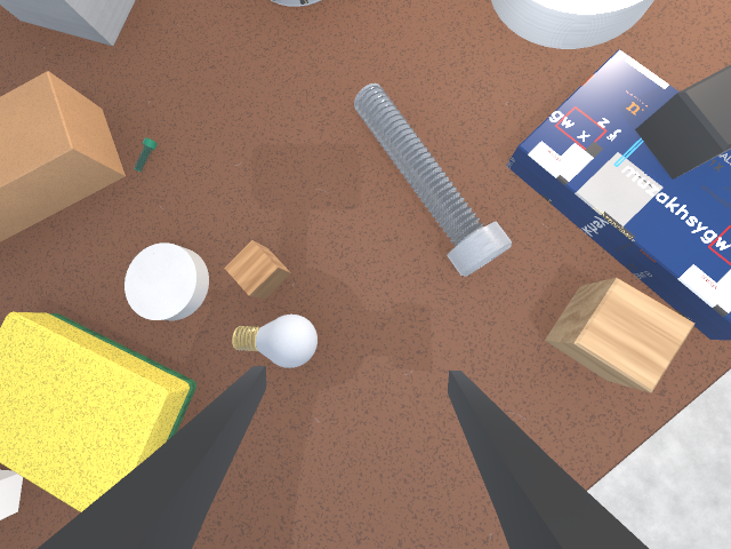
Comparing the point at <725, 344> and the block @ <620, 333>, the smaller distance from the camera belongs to the block @ <620, 333>.
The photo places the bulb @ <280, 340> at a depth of 18cm.
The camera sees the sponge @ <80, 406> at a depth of 19cm.
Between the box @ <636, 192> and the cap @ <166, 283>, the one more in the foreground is the box.
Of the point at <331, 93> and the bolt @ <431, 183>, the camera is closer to the bolt @ <431, 183>.
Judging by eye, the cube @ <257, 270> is 19cm from the camera.
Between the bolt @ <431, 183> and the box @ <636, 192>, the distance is 10cm.
